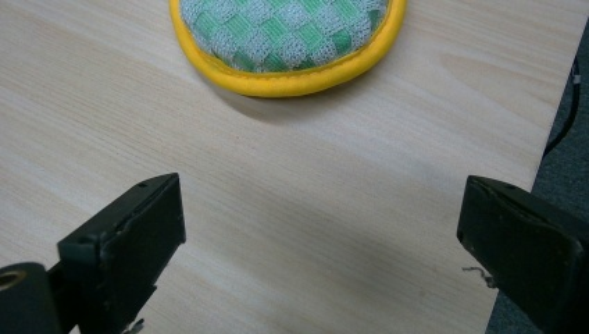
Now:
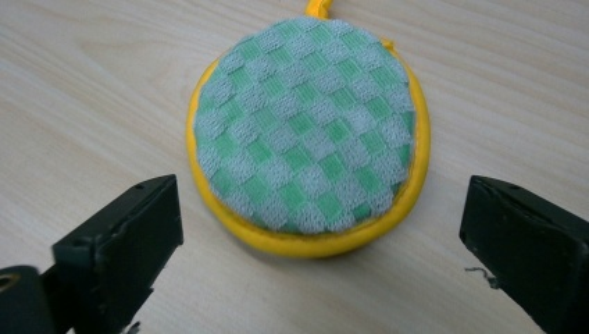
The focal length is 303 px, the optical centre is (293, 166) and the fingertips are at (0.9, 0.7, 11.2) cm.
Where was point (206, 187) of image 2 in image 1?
[189, 39]
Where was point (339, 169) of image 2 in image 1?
[317, 3]
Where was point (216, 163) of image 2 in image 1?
[198, 7]
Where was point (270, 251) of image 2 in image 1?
[256, 92]
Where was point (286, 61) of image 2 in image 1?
out of view
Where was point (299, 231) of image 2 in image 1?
[282, 61]
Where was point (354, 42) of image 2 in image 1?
out of view
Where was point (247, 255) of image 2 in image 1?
[235, 111]
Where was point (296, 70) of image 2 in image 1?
out of view
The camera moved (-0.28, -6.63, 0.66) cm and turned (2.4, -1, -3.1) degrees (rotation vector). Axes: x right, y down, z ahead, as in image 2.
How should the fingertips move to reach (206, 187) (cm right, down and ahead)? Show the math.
Match in image 1: (189, 39)
Lens distortion: small
Corrected for the turn = (189, 39) rotated by (-2.4, 1, 3.1) degrees = (203, 49)
Parallax in y = 49 - 187 = -138 px
Pixels from centre = 49 - 166 = -117 px
Depth = (focal length * move down - pixels from centre * move ahead) / parallax = (303 * (-6.63) - (-117) * 0.66) / (-138) = (-2008.89 - (-77.22)) / (-138) = -1931.67 / (-138) = 14.0 cm
Right of the camera = (x - centre x) * depth / focal length = (206 - 293) * 14.0 / 303 = -4.0 cm
Down from the camera = (y - centre y) * depth / focal length = (187 - 166) * 14.0 / 303 = 1.0 cm
From the fingertips = (right, down, depth) - fingertips = (-4.0, 1.0, 14.0) - (0.9, 0.7, 11.2) = (-4.9, 0.3, 2.8) cm
Between the fingers? no
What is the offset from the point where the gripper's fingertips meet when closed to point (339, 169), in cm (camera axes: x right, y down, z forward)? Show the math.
Match in image 1: (317, 3)
Lens distortion: small
Corrected for the turn = (317, 3) rotated by (-2.4, 1, 3.1) degrees = (330, 20)
Parallax in y = 20 - 169 = -149 px
Pixels from centre = 20 - 166 = -146 px
Depth = (focal length * move down - pixels from centre * move ahead) / parallax = (303 * (-6.63) - (-146) * 0.66) / (-149) = (-2008.89 - (-96.36)) / (-149) = -1912.53 / (-149) = 12.8 cm
Right of the camera = (x - centre x) * depth / focal length = (339 - 293) * 12.8 / 303 = 1.9 cm
Down from the camera = (y - centre y) * depth / focal length = (169 - 166) * 12.8 / 303 = 0.1 cm
From the fingertips = (right, down, depth) - fingertips = (1.9, 0.1, 12.8) - (0.9, 0.7, 11.2) = (1.0, -0.6, 1.6) cm
Between the fingers? no
